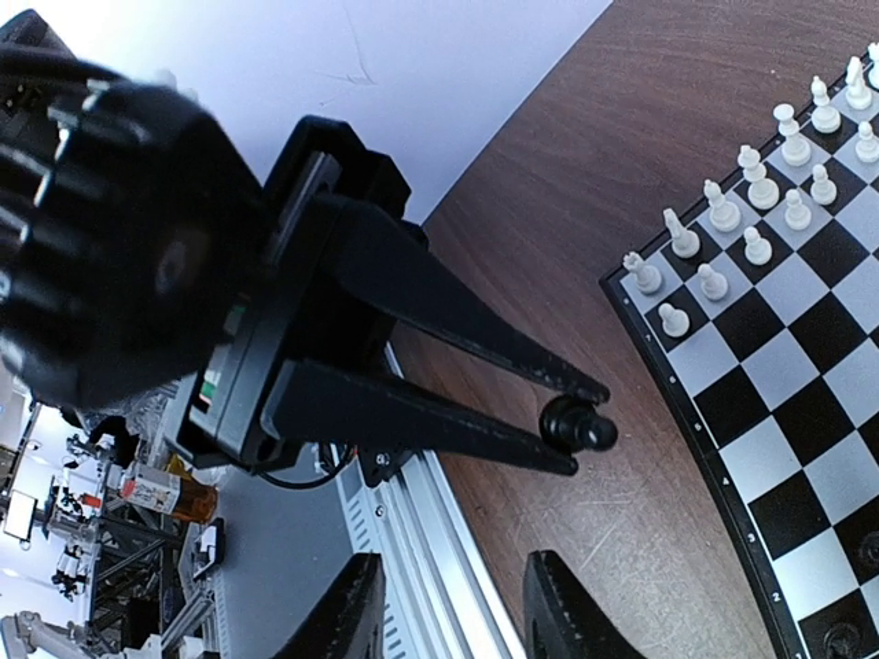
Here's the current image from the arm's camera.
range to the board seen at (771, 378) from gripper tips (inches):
7
